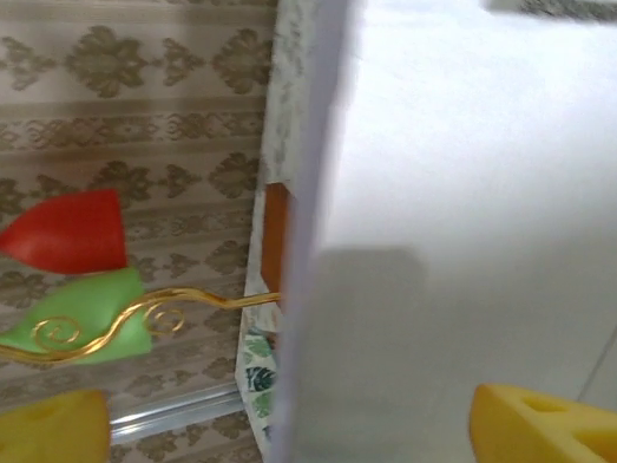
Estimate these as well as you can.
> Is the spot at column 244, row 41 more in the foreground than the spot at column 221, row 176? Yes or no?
yes
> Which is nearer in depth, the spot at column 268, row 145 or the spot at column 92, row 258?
the spot at column 92, row 258
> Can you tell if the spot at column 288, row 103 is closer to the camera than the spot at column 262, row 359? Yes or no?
yes
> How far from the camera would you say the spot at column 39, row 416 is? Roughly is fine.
roughly 8 centimeters
